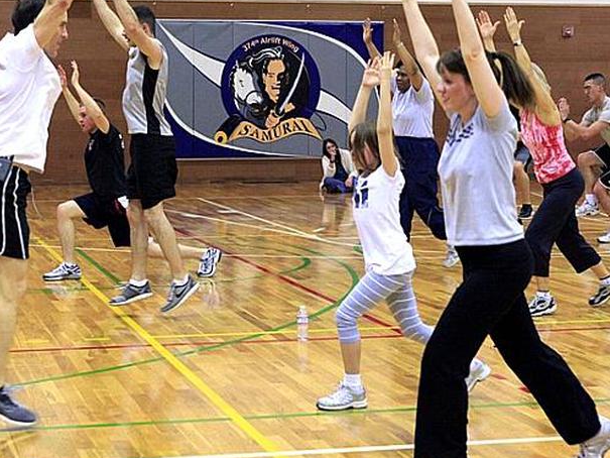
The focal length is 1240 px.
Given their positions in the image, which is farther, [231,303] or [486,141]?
[231,303]

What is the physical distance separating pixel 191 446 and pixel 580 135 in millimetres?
7233

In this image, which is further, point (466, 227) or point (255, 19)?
point (255, 19)

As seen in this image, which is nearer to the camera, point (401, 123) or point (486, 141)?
point (486, 141)

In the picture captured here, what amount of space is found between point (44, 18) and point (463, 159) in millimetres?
2162

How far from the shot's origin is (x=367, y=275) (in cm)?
654

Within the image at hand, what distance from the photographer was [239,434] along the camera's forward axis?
6020 millimetres

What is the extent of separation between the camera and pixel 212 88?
21090 millimetres

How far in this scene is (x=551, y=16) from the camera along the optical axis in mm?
22738

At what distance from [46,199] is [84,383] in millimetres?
11581

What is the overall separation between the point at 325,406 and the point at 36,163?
1926mm

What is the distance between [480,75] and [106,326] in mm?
4608

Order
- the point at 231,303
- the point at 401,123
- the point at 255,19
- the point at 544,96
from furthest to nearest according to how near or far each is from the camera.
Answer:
the point at 255,19, the point at 401,123, the point at 231,303, the point at 544,96

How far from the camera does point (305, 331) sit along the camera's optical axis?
8.40 meters

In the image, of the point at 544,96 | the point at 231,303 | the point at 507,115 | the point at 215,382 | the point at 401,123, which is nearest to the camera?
the point at 507,115

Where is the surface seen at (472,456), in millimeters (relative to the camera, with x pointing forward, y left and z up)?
(5664, -758, -1030)

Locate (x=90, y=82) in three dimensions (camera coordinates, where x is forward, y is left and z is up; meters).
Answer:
(20.70, 3.60, 2.46)

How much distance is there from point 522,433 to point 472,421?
0.32m

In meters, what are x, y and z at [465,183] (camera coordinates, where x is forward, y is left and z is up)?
(5.04, -0.65, 0.19)

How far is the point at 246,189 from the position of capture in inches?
803

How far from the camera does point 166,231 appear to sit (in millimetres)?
9318

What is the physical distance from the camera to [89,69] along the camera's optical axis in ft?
67.9

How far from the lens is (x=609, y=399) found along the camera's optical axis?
22.2 feet
